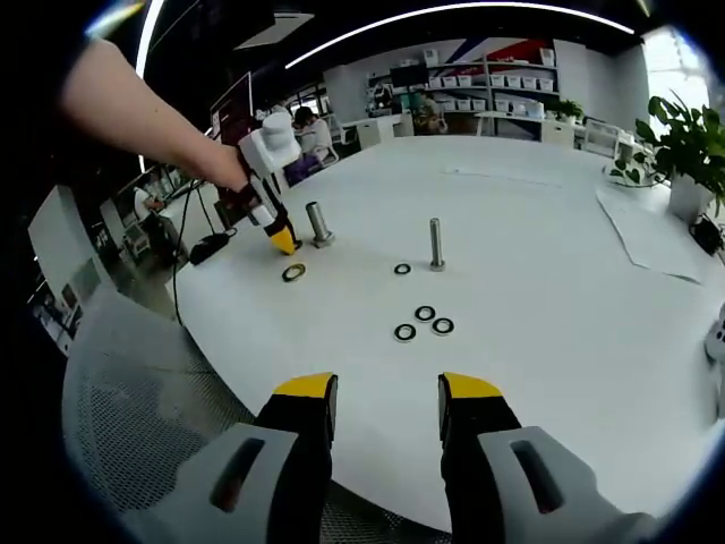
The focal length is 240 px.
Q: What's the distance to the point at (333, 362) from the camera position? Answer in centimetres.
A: about 19.7 centimetres
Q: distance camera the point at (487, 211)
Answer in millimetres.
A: about 346 millimetres
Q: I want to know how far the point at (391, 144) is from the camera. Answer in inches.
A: about 37.8 inches
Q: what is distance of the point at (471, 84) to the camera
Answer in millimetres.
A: about 3595 millimetres
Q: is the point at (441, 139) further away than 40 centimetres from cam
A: yes
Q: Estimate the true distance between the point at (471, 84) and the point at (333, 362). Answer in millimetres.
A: about 5611 millimetres
